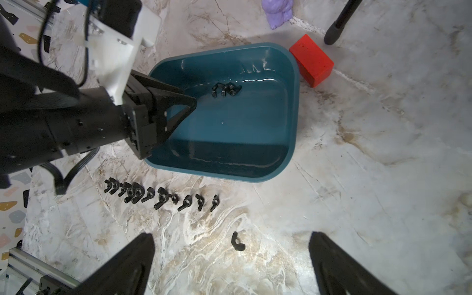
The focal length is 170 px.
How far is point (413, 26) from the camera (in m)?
0.206
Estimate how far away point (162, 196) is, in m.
0.321
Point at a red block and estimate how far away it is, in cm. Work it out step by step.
Location: (315, 64)
Opposite edges: (295, 43), (325, 78)
Span in pixels = √((325 − 295)² + (78 − 43)²) = 46 px
Actual span ≈ 6.1 cm
Distance from the camera = focal length × actual span / span in pixels = 170 × 6.1 / 46 = 22.5 cm
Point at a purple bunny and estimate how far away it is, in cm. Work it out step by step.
Location: (274, 14)
Opposite edges: (266, 14), (292, 14)
Span in pixels = 292 − 266 = 26 px
Actual span ≈ 4.1 cm
Distance from the camera = focal length × actual span / span in pixels = 170 × 4.1 / 26 = 26.8 cm
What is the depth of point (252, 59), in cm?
23.3
